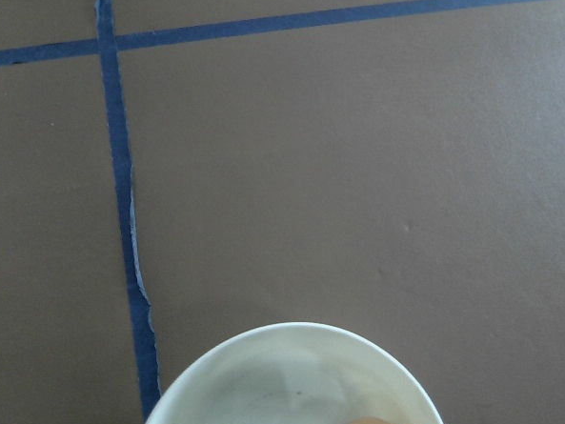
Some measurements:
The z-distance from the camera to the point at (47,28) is 24.1 centimetres.
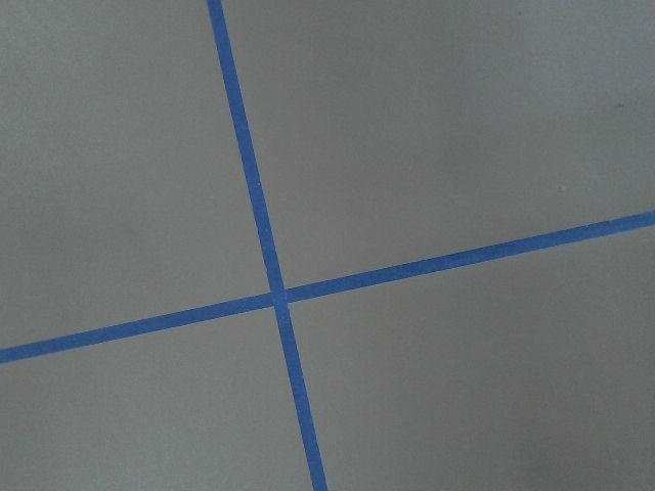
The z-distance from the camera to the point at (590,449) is 33.4 centimetres.
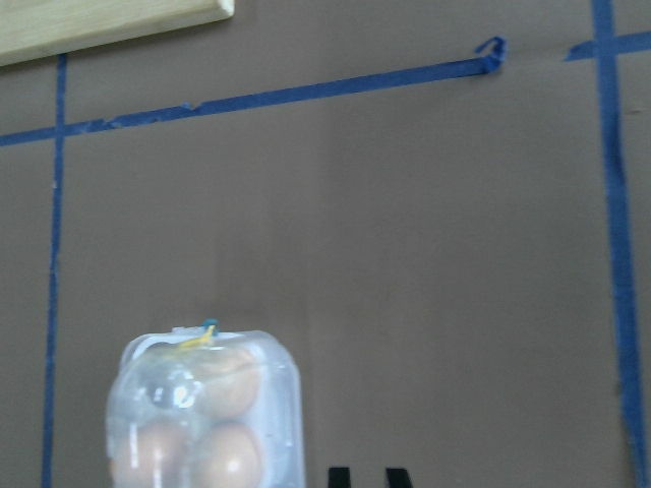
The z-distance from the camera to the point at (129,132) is 36.2 centimetres.
